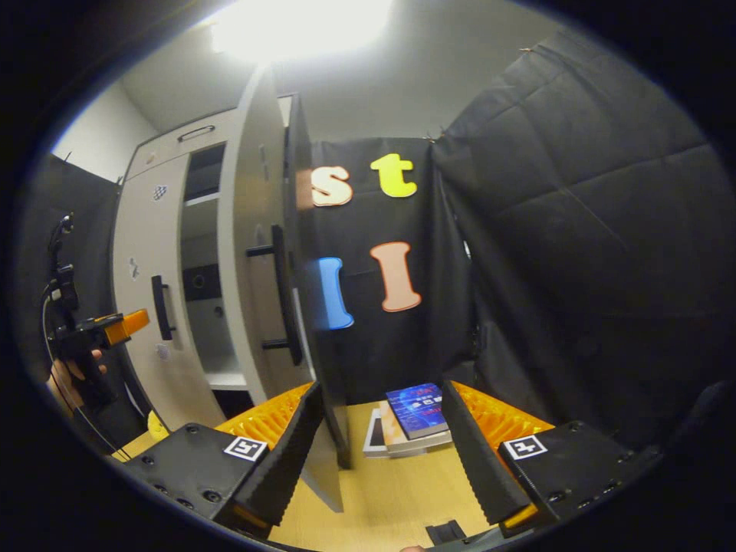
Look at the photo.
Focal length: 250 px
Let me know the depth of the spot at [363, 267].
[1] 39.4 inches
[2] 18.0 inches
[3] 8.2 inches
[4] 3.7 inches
1
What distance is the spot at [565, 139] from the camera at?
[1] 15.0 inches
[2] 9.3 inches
1
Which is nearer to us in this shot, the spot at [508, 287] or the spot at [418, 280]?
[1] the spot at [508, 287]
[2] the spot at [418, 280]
1
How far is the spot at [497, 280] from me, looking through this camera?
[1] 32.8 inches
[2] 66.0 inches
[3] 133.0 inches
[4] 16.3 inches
1
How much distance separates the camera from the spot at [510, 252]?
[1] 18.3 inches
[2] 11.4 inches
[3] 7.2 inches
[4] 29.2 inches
4
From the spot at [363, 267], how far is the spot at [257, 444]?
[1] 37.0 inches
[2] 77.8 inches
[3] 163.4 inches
1
